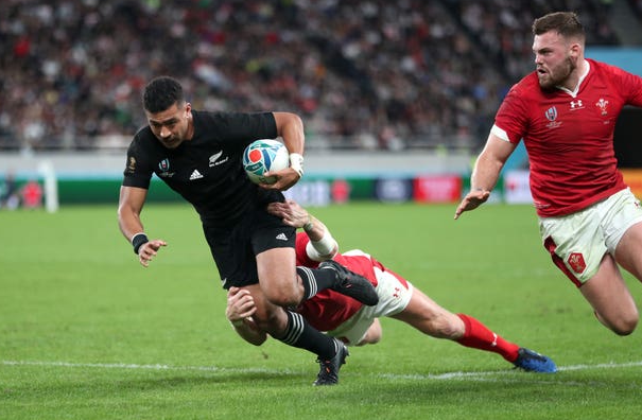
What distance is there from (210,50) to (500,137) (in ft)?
185

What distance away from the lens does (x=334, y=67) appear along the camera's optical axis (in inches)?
2847

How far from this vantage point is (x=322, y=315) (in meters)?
15.1

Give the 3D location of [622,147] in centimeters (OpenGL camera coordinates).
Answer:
(884, 182, -6248)

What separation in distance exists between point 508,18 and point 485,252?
4083 cm

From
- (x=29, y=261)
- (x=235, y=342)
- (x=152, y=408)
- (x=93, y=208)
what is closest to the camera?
(x=152, y=408)

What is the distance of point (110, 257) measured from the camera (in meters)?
35.9

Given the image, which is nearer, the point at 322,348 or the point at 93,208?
the point at 322,348

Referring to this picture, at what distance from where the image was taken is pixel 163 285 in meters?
28.2

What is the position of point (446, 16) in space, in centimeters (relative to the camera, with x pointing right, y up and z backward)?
(452, 700, -7693)

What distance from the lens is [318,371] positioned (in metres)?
15.8

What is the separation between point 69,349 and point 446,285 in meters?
9.90

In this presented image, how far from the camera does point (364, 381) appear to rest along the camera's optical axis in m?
14.8

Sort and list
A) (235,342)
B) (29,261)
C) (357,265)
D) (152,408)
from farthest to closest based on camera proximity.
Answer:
(29,261)
(235,342)
(357,265)
(152,408)

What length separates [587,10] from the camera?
72.6m

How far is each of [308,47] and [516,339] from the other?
178ft

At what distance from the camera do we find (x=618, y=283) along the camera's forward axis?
1418 centimetres

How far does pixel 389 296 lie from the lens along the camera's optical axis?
14.8 meters

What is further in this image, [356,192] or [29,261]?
[356,192]

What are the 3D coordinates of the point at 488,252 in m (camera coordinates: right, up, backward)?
(2.82, -0.72, -35.77)

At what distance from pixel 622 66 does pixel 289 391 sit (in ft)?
152

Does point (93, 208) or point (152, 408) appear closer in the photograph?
point (152, 408)

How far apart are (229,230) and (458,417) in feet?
11.7
